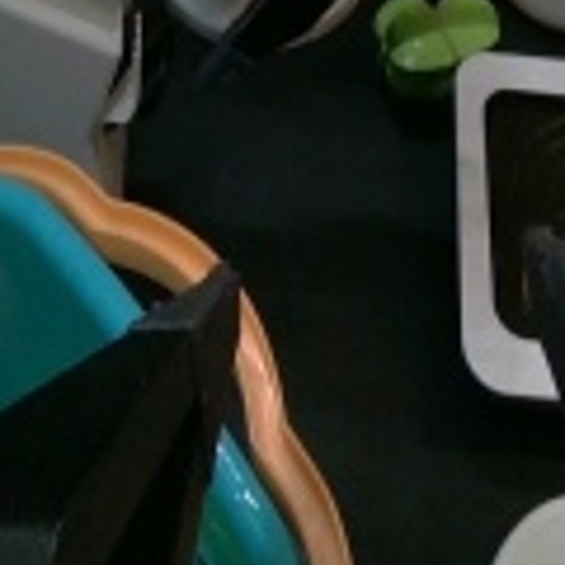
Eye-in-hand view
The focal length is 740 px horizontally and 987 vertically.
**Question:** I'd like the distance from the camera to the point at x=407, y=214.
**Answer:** 37.7 cm or so.

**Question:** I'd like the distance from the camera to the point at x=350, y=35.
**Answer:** 43.5 cm or so.

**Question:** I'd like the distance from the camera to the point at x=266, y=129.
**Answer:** 40.6 cm or so.

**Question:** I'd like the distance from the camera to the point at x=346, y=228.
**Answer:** 37.5 cm or so.

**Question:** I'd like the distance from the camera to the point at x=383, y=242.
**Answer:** 37.0 cm or so.

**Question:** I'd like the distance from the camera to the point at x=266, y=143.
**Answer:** 40.2 cm or so.

